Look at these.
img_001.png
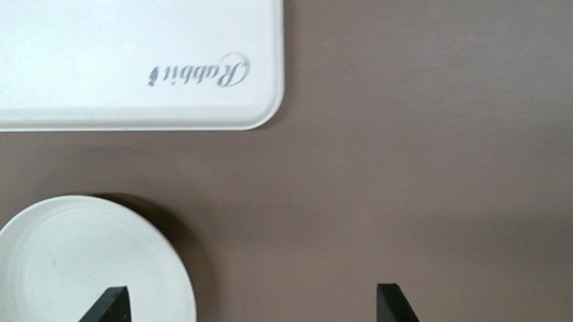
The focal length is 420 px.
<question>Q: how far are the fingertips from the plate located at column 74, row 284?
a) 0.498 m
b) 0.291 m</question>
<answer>b</answer>
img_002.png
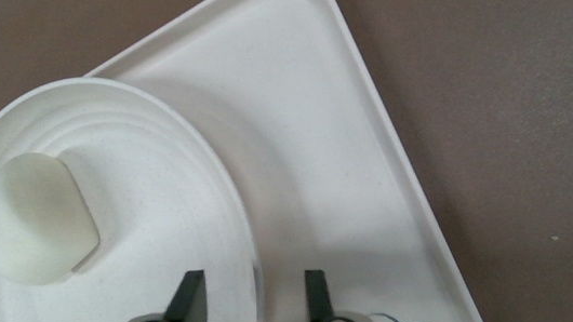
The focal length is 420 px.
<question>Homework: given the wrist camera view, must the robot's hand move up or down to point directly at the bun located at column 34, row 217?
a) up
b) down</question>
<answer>a</answer>
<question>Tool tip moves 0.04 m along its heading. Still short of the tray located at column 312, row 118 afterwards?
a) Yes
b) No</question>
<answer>b</answer>
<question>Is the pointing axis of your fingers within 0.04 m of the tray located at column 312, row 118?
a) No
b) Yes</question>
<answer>a</answer>
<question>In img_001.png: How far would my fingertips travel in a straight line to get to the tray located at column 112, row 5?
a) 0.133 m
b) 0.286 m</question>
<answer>b</answer>
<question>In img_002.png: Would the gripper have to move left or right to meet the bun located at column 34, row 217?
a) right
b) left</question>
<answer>b</answer>
